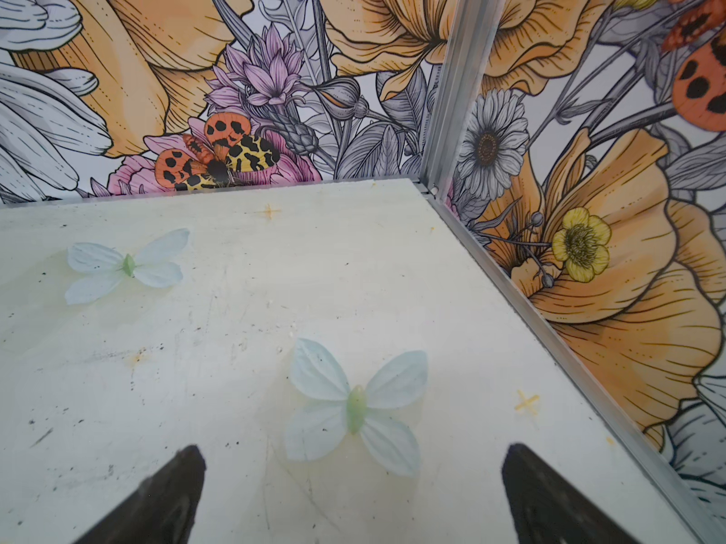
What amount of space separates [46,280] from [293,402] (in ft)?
0.808

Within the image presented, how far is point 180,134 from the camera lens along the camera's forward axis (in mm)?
365

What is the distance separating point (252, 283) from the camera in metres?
0.277

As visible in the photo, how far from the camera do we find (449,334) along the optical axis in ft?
0.847

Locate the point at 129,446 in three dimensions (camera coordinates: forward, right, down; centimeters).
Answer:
(17.4, -14.1, 9.8)

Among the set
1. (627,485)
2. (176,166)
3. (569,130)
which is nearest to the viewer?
(627,485)

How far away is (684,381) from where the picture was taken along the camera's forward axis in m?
0.234

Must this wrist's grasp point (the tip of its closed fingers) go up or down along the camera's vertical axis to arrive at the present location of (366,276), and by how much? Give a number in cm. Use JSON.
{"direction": "up", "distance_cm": 5.0}

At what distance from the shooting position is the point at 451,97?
1.376 feet

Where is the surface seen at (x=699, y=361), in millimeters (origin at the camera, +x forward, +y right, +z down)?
(224, 244, 61)

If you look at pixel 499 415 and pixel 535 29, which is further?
pixel 535 29

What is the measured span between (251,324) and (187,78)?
27.1 centimetres

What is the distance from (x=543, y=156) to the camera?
327 millimetres

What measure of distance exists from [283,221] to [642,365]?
361 mm

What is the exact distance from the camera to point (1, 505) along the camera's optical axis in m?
0.149

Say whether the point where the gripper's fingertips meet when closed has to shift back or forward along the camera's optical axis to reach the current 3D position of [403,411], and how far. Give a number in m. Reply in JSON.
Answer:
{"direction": "forward", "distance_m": 0.115}

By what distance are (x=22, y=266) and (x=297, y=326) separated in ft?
0.841

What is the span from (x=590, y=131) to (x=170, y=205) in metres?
0.430

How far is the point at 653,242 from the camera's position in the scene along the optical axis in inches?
9.60

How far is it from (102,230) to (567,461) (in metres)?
0.445

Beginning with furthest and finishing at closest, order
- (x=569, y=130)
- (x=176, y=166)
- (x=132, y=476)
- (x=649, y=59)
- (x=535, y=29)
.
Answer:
(x=176, y=166) → (x=535, y=29) → (x=569, y=130) → (x=649, y=59) → (x=132, y=476)

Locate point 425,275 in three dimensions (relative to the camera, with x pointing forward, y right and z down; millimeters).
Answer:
(306, 62, 5)

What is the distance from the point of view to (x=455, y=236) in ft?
1.170

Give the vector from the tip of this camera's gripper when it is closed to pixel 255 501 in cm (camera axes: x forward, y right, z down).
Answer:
(7.0, -5.6, 6.5)

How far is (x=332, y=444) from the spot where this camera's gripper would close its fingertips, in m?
0.108

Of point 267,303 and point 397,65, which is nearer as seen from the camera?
point 267,303

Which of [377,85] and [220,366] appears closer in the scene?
[220,366]
